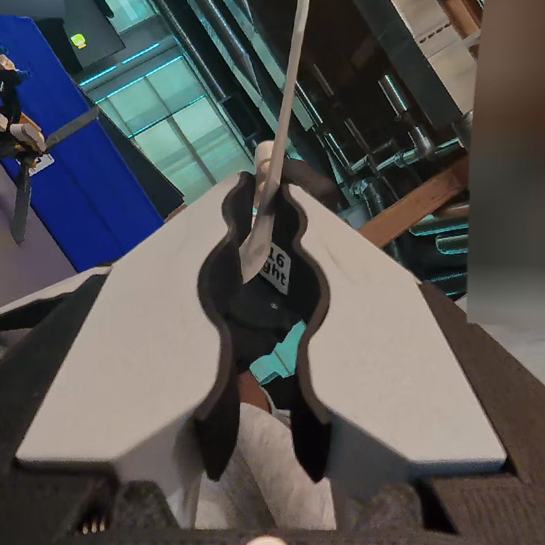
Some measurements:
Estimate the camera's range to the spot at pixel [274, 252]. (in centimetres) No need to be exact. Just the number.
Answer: 30
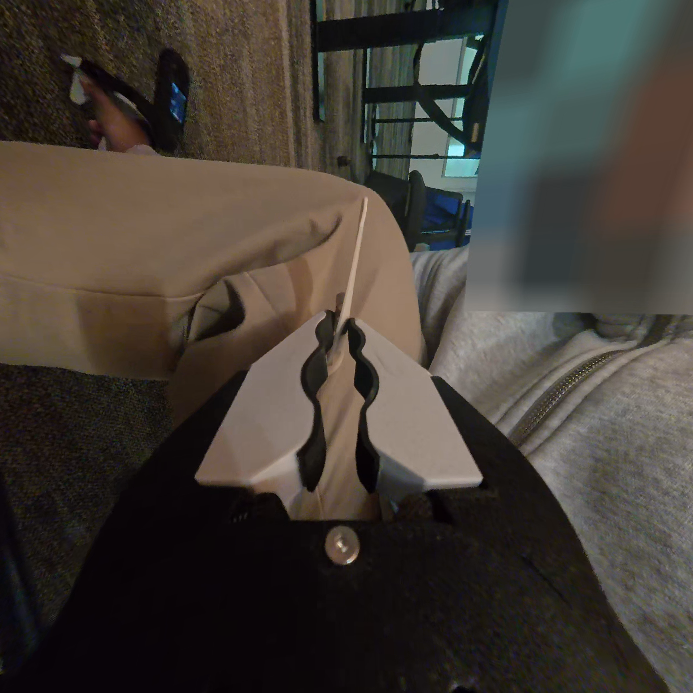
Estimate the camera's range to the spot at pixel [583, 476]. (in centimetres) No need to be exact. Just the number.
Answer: 17
